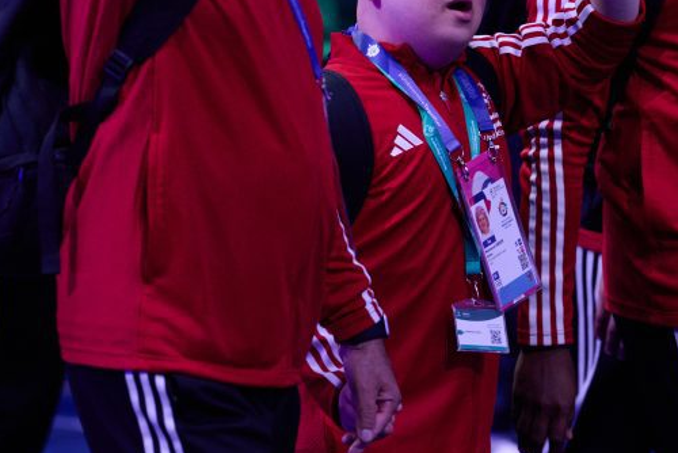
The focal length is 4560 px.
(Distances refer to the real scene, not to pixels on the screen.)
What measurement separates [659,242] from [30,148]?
5.06 feet

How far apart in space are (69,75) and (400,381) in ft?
3.88

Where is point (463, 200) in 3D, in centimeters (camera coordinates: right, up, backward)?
(21, 5, -776)

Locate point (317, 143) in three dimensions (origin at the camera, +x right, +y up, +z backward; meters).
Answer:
(-0.03, 0.12, -6.74)

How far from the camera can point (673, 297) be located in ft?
25.7

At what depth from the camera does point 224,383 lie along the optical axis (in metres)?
6.56

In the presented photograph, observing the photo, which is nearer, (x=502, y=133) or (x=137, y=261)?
(x=137, y=261)

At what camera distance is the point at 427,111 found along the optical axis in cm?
780

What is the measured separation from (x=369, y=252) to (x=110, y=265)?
1222 millimetres

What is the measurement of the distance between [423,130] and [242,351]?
1.29 meters

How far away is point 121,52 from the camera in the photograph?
6.50 metres

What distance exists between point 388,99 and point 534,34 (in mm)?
421

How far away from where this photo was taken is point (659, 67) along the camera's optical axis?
7.85m

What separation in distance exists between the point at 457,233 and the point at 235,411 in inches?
50.9

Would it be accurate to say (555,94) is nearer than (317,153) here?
No

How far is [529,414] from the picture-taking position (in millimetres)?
8086

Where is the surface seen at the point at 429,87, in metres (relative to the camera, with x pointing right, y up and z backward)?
(0.16, 0.24, -7.90)

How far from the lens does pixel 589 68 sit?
25.8 ft

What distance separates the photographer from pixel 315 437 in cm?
769

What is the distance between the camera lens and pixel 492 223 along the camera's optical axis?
786 cm

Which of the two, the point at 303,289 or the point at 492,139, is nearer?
the point at 303,289
